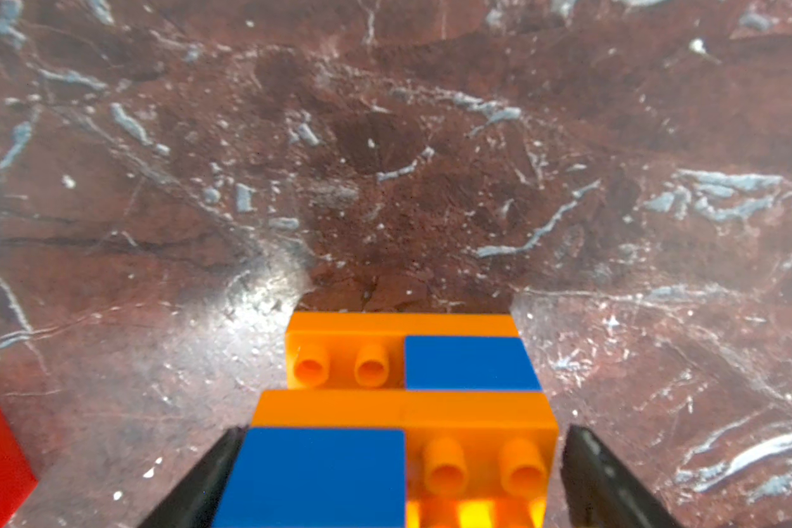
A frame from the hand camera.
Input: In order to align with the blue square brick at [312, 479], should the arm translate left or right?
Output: I'm going with left.
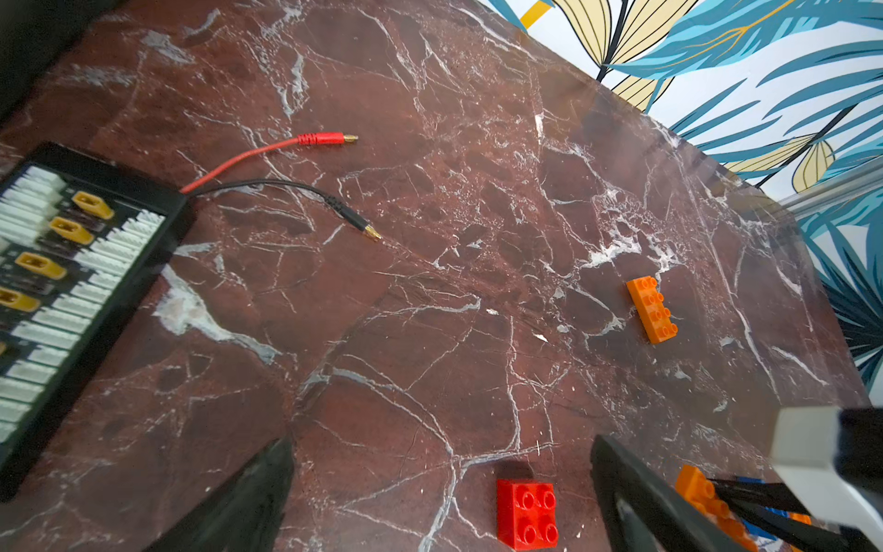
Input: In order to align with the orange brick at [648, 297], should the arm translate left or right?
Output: I'm going with right.
